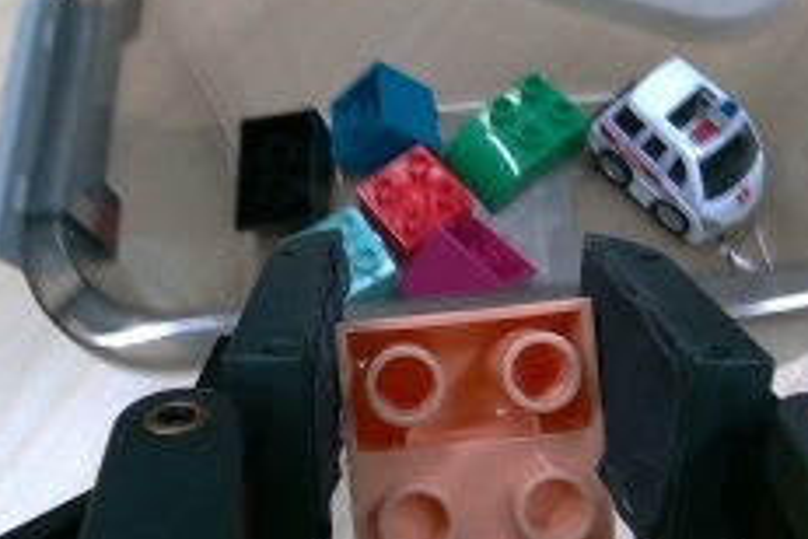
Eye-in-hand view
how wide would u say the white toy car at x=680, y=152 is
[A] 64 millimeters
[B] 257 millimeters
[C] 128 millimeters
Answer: [A]
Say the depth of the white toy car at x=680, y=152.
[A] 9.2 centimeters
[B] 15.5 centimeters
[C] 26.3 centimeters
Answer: [C]
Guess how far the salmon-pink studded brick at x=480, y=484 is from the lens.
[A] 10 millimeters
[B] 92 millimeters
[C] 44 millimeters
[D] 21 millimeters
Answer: [B]
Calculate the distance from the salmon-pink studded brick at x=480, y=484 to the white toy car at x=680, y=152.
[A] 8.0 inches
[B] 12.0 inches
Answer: [A]
